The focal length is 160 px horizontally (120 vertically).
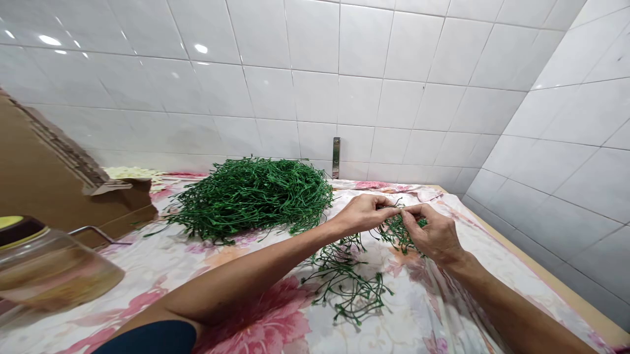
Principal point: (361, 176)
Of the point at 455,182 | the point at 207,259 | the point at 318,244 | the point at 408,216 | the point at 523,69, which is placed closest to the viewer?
the point at 318,244

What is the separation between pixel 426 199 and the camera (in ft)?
2.007

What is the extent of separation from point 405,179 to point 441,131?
1.021 feet

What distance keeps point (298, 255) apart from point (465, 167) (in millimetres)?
818

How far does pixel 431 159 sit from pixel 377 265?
58.9 centimetres

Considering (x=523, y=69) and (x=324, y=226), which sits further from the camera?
(x=523, y=69)

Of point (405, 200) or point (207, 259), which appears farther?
point (405, 200)

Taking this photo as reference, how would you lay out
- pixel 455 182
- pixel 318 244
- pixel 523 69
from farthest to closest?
pixel 455 182 > pixel 523 69 > pixel 318 244

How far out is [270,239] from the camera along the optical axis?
388 mm

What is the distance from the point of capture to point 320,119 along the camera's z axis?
1.910ft

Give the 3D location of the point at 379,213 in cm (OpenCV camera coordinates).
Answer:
(3.1, 8.2, 26.7)

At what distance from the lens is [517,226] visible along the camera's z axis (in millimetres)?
609

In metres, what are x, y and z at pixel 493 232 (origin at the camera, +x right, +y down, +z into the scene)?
(0.380, 0.209, 0.457)

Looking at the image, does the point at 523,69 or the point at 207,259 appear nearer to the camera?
the point at 207,259

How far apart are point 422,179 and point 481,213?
34.6cm

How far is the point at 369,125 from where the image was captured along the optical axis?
604 mm

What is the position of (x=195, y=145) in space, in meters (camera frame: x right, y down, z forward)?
(-0.650, -0.165, 0.627)

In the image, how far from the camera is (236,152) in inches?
25.57

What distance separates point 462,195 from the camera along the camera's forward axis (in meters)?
0.867

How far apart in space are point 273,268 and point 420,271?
0.276 meters

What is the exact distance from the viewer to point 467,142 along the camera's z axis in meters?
0.677

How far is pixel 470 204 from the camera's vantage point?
2.728 feet

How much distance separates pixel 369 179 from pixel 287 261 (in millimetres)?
565
